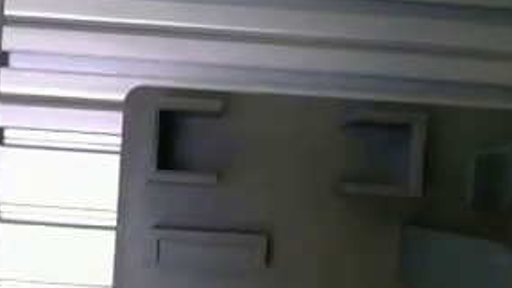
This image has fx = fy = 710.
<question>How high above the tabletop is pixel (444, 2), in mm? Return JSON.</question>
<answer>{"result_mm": 0}</answer>
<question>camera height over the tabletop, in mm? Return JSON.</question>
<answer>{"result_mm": 365}</answer>
